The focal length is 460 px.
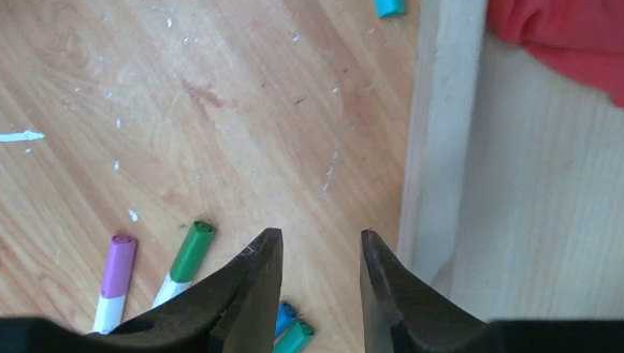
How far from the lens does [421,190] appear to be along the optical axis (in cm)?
16.7

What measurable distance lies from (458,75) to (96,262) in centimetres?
20.1

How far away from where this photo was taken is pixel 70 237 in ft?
0.802

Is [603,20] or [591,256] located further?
[591,256]

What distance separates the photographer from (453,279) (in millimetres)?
223

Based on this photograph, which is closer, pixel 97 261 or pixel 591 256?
pixel 591 256

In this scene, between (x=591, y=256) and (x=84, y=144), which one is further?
(x=84, y=144)

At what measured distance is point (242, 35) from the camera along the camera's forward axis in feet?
0.705

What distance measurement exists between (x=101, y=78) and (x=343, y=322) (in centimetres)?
16.9

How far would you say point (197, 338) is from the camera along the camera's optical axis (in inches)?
2.59

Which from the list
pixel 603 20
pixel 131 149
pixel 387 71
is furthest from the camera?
pixel 131 149

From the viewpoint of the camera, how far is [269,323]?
12.2 centimetres

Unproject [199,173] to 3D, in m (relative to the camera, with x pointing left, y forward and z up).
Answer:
(0.055, 0.230, 0.002)

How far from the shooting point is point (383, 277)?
10.0 cm

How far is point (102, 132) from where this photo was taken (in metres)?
0.231

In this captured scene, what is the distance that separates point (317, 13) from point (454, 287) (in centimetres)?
14.6

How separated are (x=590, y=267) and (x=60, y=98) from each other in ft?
0.882

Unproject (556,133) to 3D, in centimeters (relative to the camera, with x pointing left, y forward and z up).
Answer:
(-11.1, 20.3, 2.0)

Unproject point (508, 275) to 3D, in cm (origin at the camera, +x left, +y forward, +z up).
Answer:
(-9.6, 21.9, -4.8)

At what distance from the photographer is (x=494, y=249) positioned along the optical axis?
0.218 m

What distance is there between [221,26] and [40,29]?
3.42 inches

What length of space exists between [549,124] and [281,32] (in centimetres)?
12.8

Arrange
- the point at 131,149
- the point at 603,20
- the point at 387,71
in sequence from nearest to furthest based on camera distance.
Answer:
the point at 603,20, the point at 387,71, the point at 131,149
